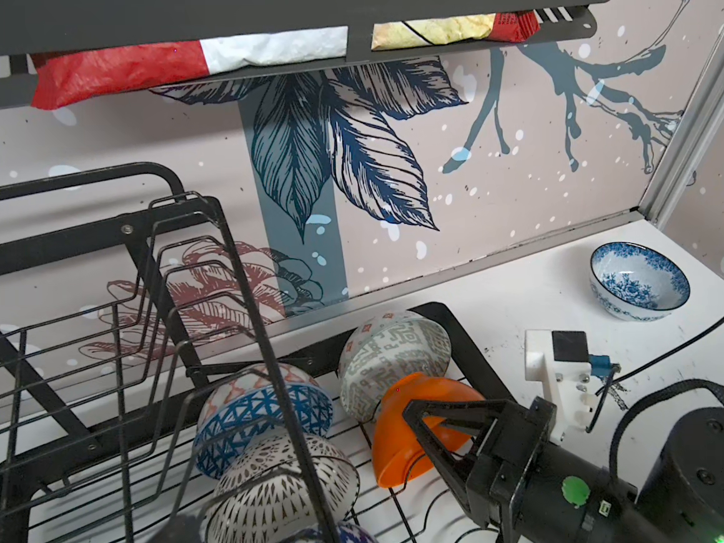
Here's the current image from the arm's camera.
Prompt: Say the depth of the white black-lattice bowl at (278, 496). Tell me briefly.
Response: 30.8 centimeters, roughly.

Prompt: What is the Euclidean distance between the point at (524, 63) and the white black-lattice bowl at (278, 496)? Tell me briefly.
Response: 49.0 centimeters or so.

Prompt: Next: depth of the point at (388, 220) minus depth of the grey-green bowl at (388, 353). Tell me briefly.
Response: The gap is 10.1 centimeters.

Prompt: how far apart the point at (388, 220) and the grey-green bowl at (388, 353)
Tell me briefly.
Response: It comes to 17.6 centimeters.

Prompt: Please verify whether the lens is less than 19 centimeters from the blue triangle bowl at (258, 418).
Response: no

